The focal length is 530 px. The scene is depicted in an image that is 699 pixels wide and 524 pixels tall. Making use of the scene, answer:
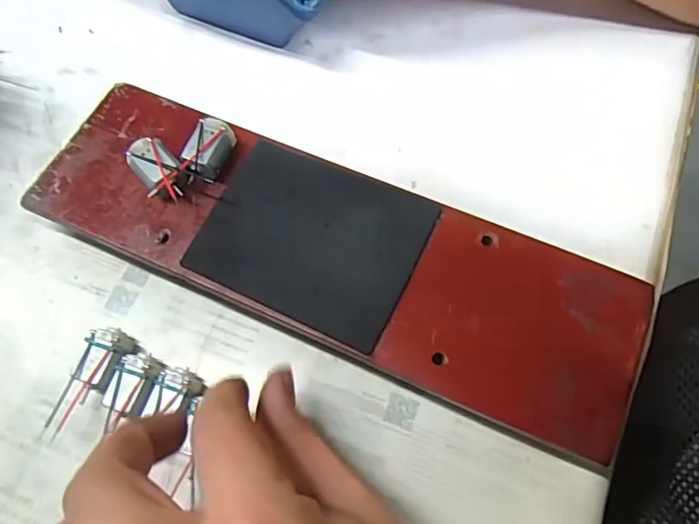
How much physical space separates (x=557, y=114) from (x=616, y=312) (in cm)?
16.5

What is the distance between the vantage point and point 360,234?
0.813ft

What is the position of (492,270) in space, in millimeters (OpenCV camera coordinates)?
(65, 4, 240)

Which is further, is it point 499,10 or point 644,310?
point 499,10

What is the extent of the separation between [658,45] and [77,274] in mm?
356

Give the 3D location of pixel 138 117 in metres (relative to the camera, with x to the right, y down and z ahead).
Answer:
(-0.112, -0.077, 0.282)

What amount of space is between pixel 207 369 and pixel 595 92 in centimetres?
28.4

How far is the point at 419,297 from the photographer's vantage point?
0.237 meters

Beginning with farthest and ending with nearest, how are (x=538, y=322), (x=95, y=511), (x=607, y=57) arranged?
(x=607, y=57) > (x=538, y=322) > (x=95, y=511)

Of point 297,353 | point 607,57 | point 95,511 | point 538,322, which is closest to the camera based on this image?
point 95,511

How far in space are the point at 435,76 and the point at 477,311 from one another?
17.2 centimetres

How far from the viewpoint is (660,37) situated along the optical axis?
12.55 inches

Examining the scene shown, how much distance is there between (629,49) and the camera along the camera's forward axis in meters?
0.321

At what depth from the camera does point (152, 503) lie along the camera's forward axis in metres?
0.150

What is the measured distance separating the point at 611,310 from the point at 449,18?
0.681 feet

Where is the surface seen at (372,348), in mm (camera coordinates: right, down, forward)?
(10, 37, 229)

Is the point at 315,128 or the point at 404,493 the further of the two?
the point at 315,128

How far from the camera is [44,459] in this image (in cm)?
24.3

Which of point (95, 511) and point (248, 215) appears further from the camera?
point (248, 215)

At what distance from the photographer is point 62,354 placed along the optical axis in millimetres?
260

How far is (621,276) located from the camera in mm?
237

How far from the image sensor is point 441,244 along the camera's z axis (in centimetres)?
24.5

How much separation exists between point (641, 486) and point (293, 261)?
0.230 m
